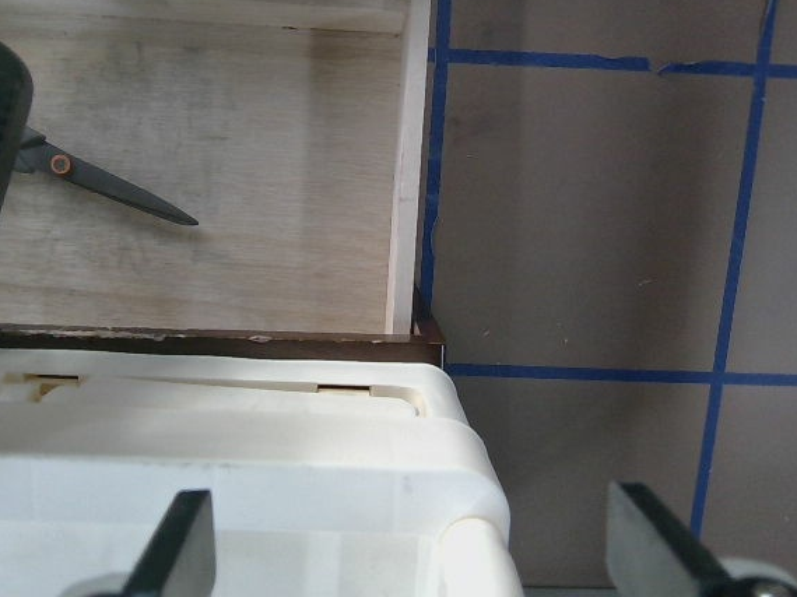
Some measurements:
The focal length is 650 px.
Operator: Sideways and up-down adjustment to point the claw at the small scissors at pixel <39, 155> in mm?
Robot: left by 188 / up by 96
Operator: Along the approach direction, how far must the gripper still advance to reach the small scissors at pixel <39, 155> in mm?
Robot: 204
